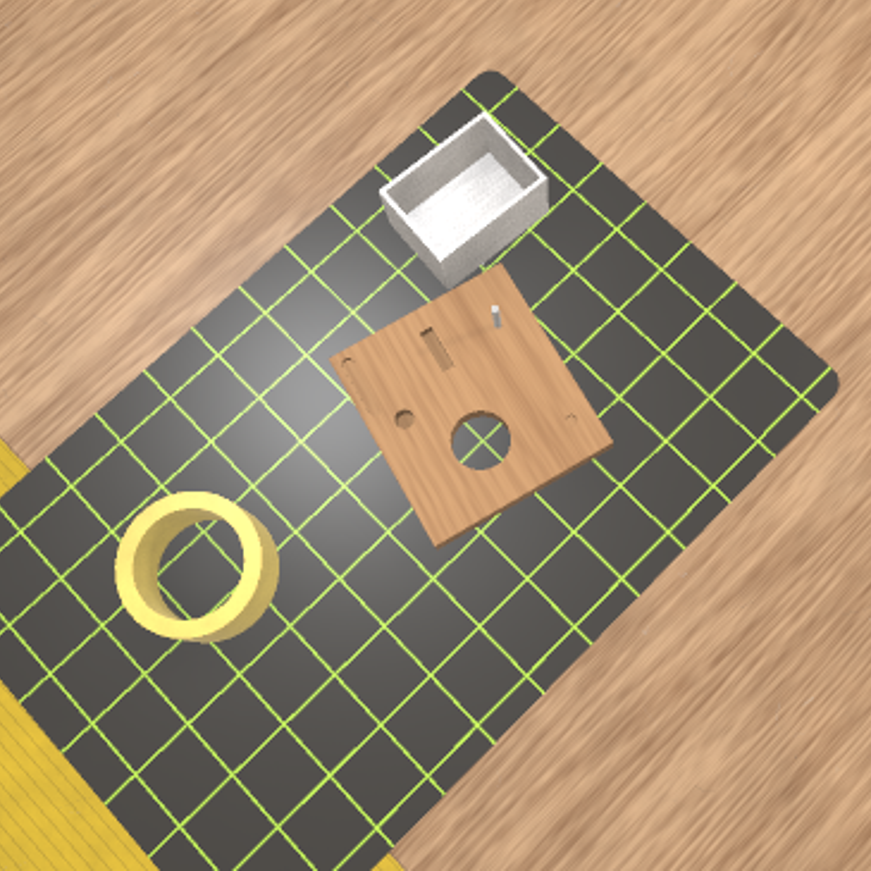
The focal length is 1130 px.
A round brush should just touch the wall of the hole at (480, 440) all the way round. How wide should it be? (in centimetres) 4.4
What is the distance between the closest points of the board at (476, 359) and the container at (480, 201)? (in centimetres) 0.7
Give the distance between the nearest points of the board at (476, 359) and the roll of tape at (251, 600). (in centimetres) 9.8
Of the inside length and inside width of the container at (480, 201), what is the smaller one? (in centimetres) 6.5
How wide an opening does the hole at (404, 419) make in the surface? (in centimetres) 1.5
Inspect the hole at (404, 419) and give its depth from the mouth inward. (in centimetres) 1.2
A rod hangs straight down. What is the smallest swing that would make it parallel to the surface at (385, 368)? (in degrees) 90
